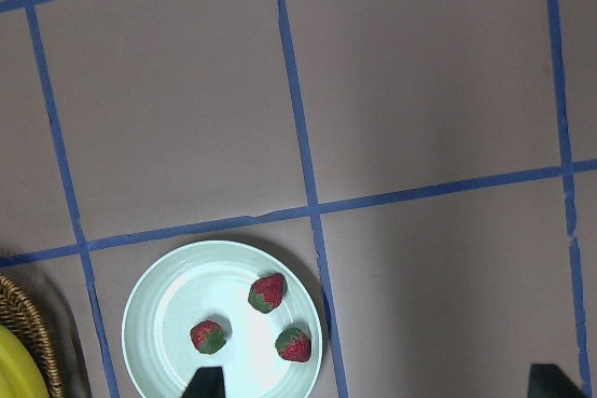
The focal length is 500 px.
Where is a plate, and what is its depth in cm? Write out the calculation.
Position in the image: (199, 280)
Edges: (126, 305), (319, 369)
Apparent size = sqrt((319 - 126)^2 + (369 - 305)^2) = 203 px
Physical size: about 19.7 cm
Depth = focal length * physical size / apparent size = 500 * 19.7 / 203 = 48.5 cm
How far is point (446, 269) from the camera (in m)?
0.48
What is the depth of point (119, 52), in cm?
47.2
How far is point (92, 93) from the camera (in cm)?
48.0
